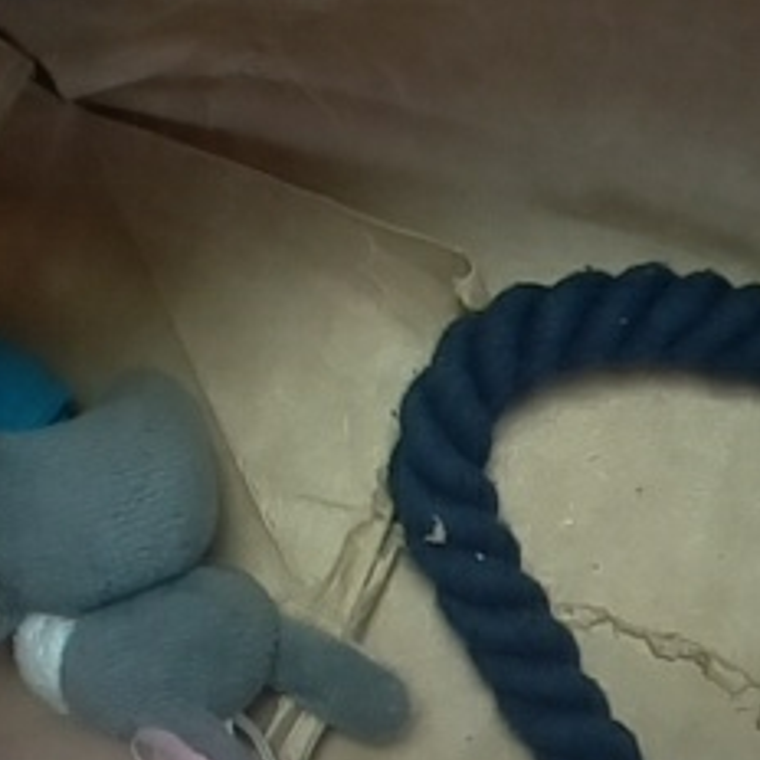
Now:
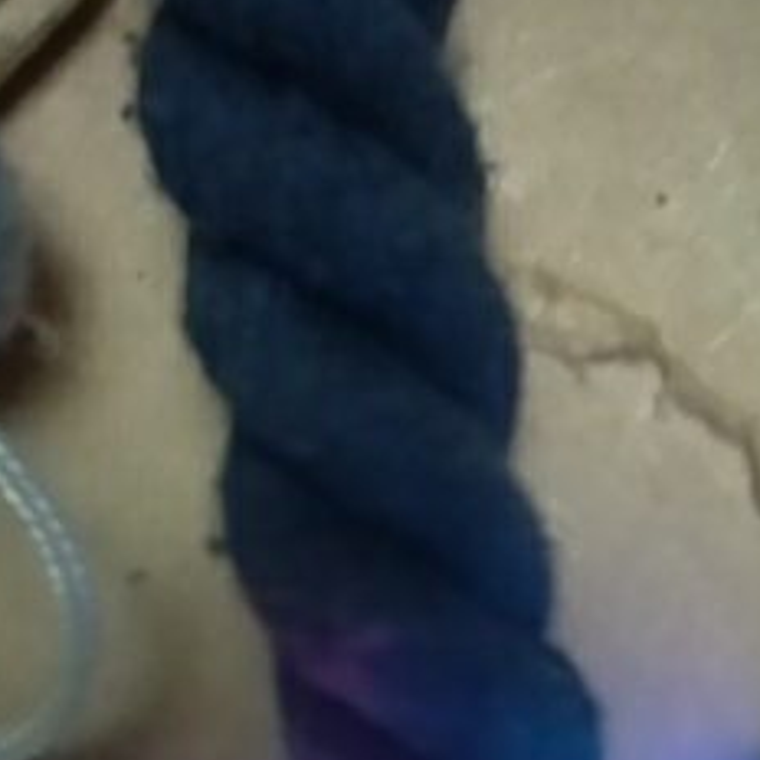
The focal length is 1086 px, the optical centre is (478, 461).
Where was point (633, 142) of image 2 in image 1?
[581, 551]
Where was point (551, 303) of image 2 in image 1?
[572, 611]
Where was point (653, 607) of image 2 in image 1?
[635, 695]
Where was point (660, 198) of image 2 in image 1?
[595, 566]
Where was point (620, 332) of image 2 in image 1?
[597, 613]
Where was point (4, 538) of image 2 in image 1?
[427, 744]
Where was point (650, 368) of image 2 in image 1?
[610, 621]
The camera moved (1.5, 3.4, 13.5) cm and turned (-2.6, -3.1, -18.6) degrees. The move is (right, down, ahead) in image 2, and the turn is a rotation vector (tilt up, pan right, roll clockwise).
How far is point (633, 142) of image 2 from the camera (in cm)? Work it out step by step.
Match in image 1: (581, 551)
Lens distortion: small
Corrected for the turn = (581, 551) rotated by (2.6, 3.1, 18.6) degrees = (613, 540)
Shift in y = 540 - 142 = 398 px
Pixels from centre = 540 - 461 = 79 px
Depth = (focal length * move down - pixels from centre * move ahead) / shift = (1086 * 3.4 - 79 * 13.5) / 398 = (3692.4 - 1066.5) / 398 = 2625.9 / 398 = 6.6 cm
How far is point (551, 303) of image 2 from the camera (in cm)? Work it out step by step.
Match in image 1: (572, 611)
Lens distortion: small
Corrected for the turn = (572, 611) rotated by (2.6, 3.1, 18.6) degrees = (585, 594)
Shift in y = 594 - 303 = 291 px
Pixels from centre = 594 - 461 = 133 px
Depth = (focal length * move down - pixels from centre * move ahead) / shift = (1086 * 3.4 - 133 * 13.5) / 291 = (3692.4 - 1795.5) / 291 = 1896.9 / 291 = 6.5 cm
